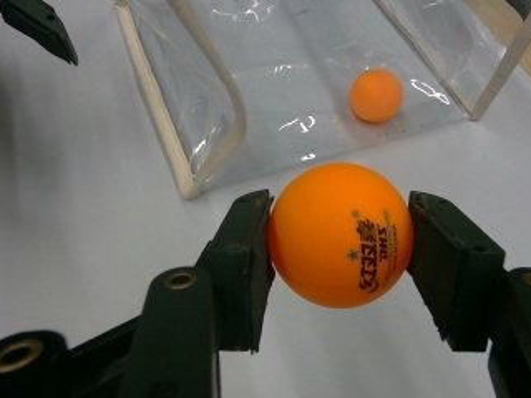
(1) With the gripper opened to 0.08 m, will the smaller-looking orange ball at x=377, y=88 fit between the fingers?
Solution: Yes
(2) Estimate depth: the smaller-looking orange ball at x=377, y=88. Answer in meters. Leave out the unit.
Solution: 0.264
